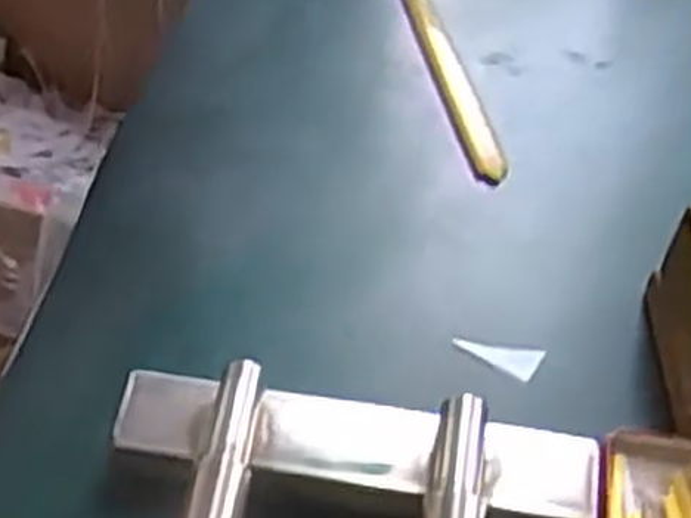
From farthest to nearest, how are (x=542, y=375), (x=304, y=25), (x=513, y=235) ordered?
(x=304, y=25)
(x=513, y=235)
(x=542, y=375)

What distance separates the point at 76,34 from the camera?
47.53 inches

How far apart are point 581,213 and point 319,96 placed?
0.488 feet

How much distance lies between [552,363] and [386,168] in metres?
0.135

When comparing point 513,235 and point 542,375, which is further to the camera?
point 513,235

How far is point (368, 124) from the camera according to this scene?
601mm

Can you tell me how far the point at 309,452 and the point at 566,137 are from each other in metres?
0.249

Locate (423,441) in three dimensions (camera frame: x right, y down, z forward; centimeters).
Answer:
(3.2, 7.5, 46.3)

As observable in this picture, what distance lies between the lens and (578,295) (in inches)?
21.78

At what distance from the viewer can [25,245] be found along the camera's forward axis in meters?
0.934

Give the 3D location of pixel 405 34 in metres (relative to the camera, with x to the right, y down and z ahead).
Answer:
(0.033, -0.127, 0.649)

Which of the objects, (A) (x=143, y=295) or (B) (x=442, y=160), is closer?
(A) (x=143, y=295)

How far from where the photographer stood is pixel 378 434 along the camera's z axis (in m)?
0.467

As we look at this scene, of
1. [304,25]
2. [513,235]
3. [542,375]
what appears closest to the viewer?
[542,375]

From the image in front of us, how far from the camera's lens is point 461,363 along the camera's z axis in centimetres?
52.0

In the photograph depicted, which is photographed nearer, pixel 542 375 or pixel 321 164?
pixel 542 375

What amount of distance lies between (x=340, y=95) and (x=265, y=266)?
0.387ft

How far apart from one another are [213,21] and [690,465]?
337 millimetres

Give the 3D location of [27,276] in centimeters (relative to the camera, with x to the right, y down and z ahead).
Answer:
(-26.9, 1.5, 93.5)

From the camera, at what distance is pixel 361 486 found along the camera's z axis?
45.9 cm

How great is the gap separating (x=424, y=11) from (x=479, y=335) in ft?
0.727

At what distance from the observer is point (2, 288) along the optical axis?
0.937m

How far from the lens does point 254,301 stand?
0.531m
